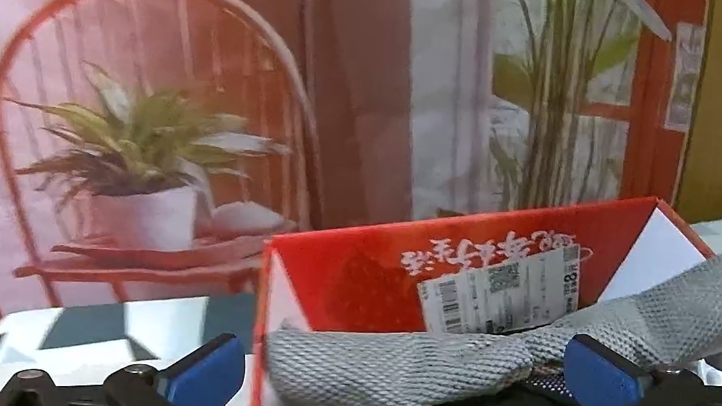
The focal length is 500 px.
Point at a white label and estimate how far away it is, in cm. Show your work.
Pixel: (509, 296)
Edge pixels: (423, 316), (579, 279)
Span in the image = √((579 - 423)² + (316 - 279)²) = 160 px
Actual span ≈ 13.1 cm
Distance from the camera = focal length × actual span / span in the image = 500 × 13.1 / 160 = 40.9 cm
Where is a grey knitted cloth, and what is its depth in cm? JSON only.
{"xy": [693, 317], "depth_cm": 25.0}
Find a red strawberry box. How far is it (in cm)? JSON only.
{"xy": [357, 278], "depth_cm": 35.7}
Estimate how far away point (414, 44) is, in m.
0.504
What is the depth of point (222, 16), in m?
0.448
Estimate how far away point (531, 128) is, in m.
0.577
